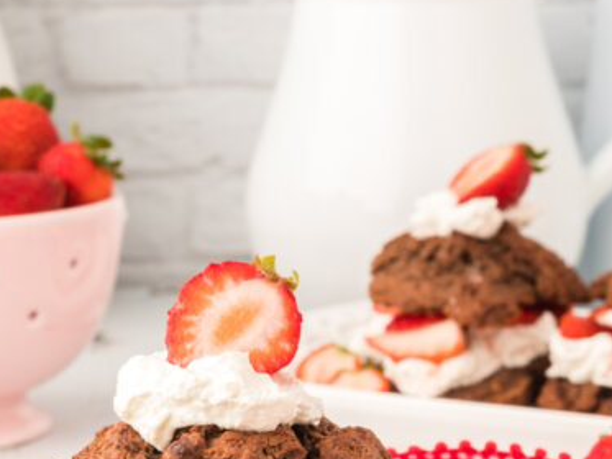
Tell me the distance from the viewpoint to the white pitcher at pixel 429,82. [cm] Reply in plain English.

As far as I can tell, the white pitcher at pixel 429,82 is 99.1 cm from the camera.

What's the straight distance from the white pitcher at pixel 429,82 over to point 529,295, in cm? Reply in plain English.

distance from the white pitcher at pixel 429,82 to point 529,295 is roughly 17.3 cm

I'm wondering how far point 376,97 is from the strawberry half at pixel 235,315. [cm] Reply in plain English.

distance from the strawberry half at pixel 235,315 to point 376,97 is roughly 37.5 cm

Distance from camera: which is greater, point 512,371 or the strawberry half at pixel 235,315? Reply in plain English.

Between point 512,371 and the strawberry half at pixel 235,315, the greater distance from the camera belongs to point 512,371.

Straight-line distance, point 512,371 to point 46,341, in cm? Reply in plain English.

The actual distance between point 512,371 and point 46,341 is close to 15.8 cm.

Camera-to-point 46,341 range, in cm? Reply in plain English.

The camera is separated from point 46,341 by 88.7 cm.

